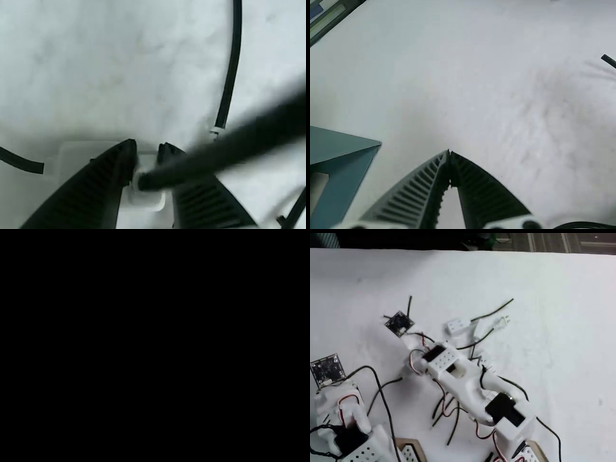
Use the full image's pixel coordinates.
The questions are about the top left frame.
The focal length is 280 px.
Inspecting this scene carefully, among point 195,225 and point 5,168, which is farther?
point 5,168

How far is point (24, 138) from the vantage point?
138mm

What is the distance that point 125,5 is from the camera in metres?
0.139

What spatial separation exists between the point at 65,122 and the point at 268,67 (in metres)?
0.102

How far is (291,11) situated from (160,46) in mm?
68

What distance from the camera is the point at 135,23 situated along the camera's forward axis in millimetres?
139

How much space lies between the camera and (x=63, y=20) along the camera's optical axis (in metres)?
0.138

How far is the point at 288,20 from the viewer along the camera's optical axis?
0.140m

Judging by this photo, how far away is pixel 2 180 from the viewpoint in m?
0.137

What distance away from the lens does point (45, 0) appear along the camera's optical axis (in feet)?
0.455

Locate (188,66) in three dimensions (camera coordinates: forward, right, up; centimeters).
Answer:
(13.9, 1.7, 2.3)

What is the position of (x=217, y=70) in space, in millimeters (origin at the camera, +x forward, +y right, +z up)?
(139, 32, 22)

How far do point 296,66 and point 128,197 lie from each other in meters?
0.102

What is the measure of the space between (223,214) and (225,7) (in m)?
0.099

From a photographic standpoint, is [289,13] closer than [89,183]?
No

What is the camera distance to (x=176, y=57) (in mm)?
139
